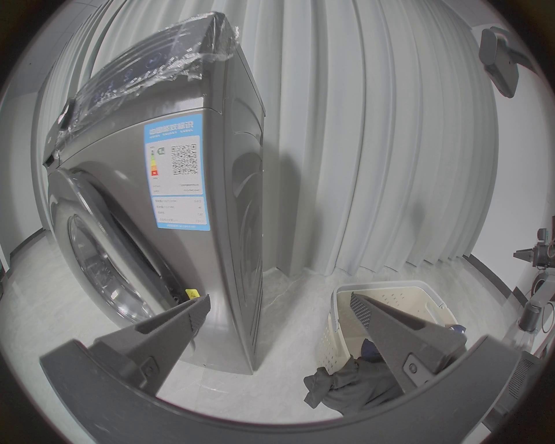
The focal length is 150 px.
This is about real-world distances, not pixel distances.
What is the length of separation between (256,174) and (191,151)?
0.262 m

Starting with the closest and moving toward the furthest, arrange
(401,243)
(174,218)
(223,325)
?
(174,218) < (223,325) < (401,243)

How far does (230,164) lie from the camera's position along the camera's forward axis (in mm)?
161

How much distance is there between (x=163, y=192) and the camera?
0.127 m

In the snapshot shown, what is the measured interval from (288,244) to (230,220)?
2.107 ft

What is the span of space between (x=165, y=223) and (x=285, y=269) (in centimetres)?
81.0

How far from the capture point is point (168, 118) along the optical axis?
0.098 metres

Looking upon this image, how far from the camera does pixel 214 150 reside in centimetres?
12.1

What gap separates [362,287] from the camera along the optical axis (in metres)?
0.399

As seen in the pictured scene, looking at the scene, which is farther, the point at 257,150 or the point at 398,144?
the point at 398,144

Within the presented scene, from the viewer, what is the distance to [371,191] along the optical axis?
0.680 meters

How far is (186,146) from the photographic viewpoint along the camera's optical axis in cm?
11.0

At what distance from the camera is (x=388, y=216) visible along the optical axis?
75.7 cm

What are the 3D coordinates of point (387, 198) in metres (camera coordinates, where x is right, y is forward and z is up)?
(0.624, 0.735, 0.133)

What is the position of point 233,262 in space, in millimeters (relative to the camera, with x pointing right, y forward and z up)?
(-58, 194, -55)

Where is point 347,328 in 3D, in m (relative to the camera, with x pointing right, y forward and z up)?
(0.278, 0.484, -0.422)

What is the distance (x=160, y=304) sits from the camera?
0.448ft

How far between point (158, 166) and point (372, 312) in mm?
206

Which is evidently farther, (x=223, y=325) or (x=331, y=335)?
(x=331, y=335)

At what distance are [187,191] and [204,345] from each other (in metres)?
0.362

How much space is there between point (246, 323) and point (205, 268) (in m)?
0.196

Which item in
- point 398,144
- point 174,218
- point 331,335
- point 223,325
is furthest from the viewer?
point 398,144

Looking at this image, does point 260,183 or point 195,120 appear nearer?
point 195,120
